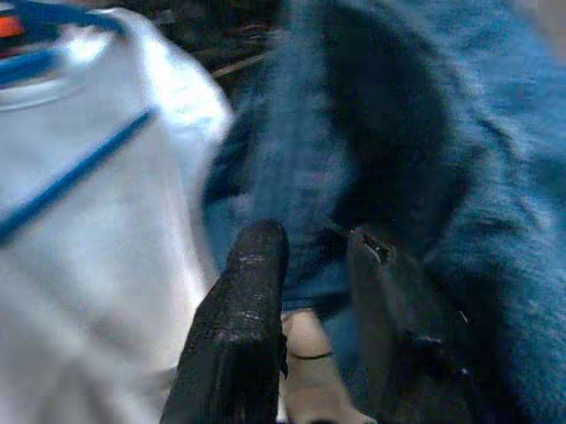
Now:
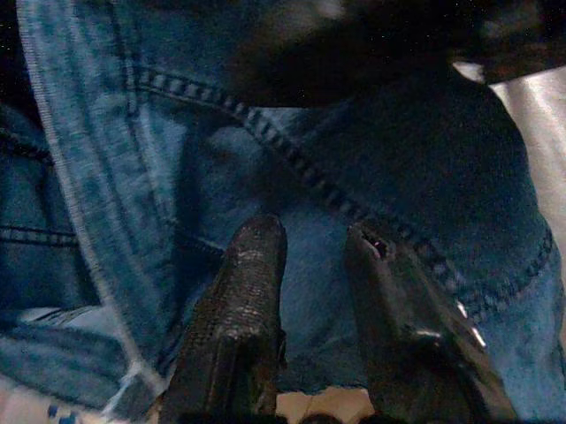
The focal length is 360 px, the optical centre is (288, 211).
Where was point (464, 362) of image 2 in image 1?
on the gripper
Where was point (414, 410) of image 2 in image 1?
on the gripper
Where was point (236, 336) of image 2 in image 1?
on the gripper
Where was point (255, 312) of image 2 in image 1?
on the gripper
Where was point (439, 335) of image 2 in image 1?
on the gripper
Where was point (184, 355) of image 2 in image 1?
on the gripper
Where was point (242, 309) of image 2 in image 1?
on the gripper
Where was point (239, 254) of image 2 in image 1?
on the gripper
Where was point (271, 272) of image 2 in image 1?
on the gripper
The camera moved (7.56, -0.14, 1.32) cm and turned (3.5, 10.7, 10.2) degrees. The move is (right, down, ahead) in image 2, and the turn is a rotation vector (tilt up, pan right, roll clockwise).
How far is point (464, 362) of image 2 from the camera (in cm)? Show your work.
Match in image 1: it moves with the camera, so can't triangulate
Depth: about 5.7 cm
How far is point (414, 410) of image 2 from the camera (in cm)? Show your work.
Match in image 1: it moves with the camera, so can't triangulate
Depth: about 6.2 cm
